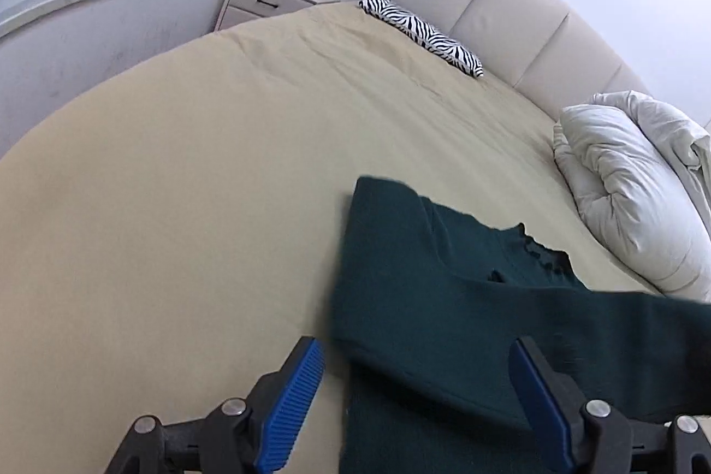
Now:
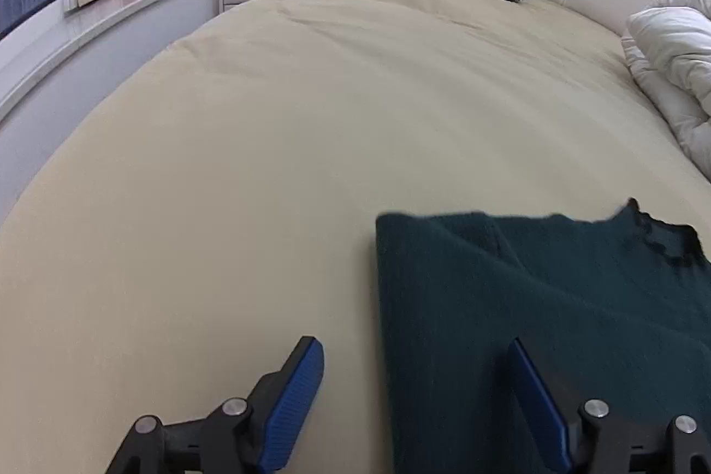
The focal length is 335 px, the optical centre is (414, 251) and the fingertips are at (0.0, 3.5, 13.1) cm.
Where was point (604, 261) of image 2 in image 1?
[496, 250]
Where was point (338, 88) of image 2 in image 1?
[348, 111]
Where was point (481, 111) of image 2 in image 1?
[432, 151]
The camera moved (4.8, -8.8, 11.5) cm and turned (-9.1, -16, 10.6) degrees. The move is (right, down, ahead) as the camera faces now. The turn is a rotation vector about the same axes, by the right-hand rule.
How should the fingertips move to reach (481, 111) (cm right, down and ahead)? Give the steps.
Match in image 1: (432, 151)
Lens distortion: too large to triangulate
Depth by eye ~ 27.0 cm
Right of the camera ~ 5.9 cm
Down from the camera ~ -12.3 cm
Offset = (right, down, depth) - fingertips = (5.9, -12.3, 27.0) - (0.0, 3.5, 13.1) = (5.9, -15.8, 13.9) cm
Is that point where the fingertips would close? no
